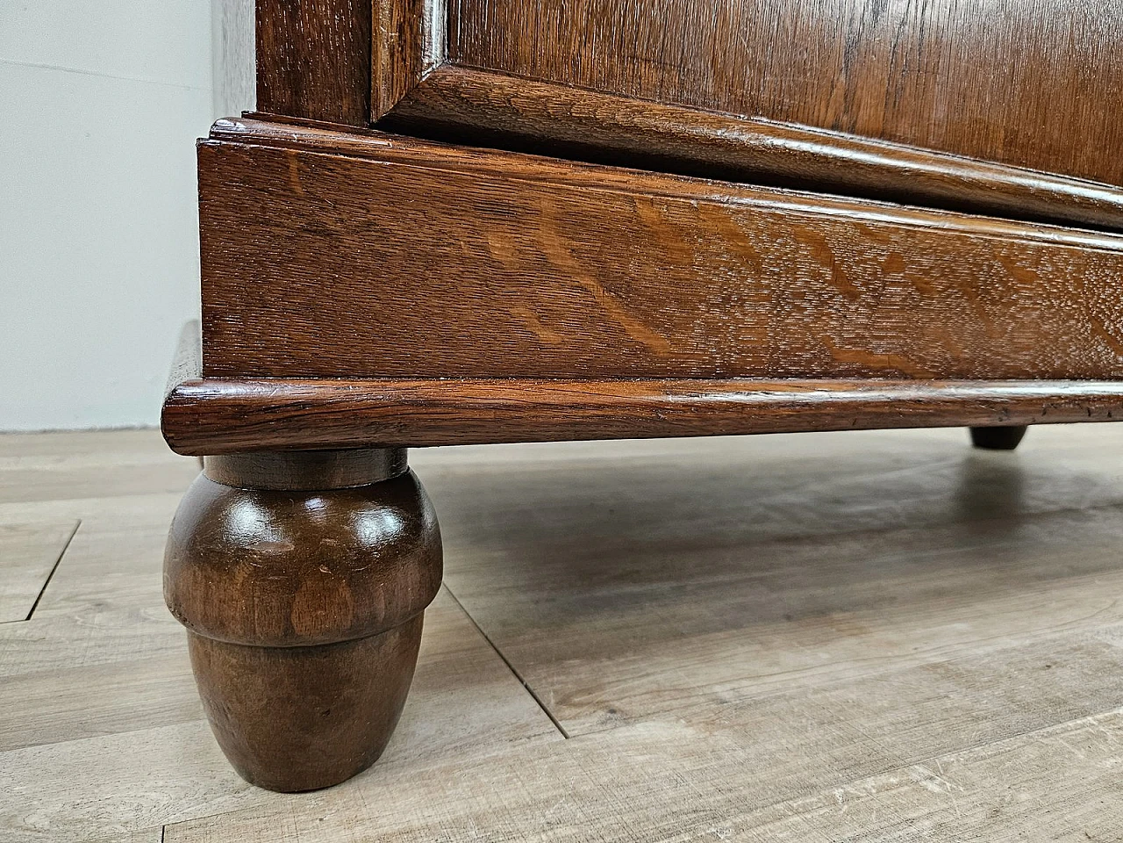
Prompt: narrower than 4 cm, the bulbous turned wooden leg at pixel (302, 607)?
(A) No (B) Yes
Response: (A)

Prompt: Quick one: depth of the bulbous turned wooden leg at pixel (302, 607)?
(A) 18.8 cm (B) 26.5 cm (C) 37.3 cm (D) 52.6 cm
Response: (C)

